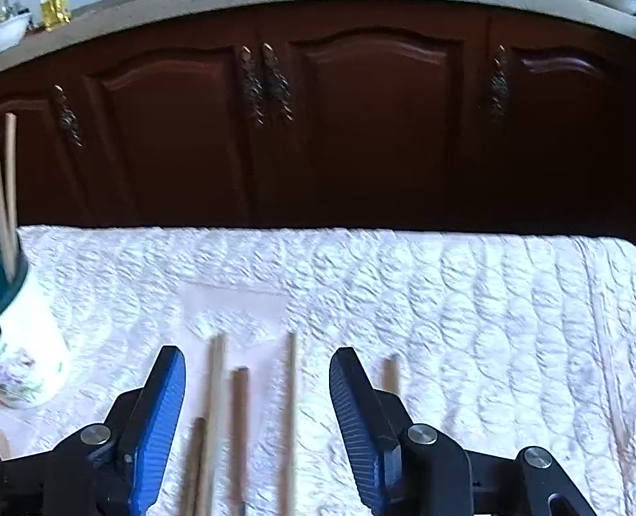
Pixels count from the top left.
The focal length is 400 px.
The distance from the camera to the surface at (213, 16) is 56.4 cm.
The depth of the surface at (463, 383) is 29.1 cm.
The surface at (151, 50) has a depth from the camera of 60.1 cm.
Of the surface at (435, 34) and the surface at (232, 282), the one in front from the camera's view is the surface at (232, 282).
Measured from the camera, the surface at (293, 325) is 33.6 cm away.
The distance from the camera to the surface at (107, 34) is 56.7 cm.
The Euclidean distance from the surface at (293, 325) to the surface at (213, 16) measures 53.3 cm.
The estimated distance from the surface at (463, 383) to the surface at (232, 282) is 21.5 cm.
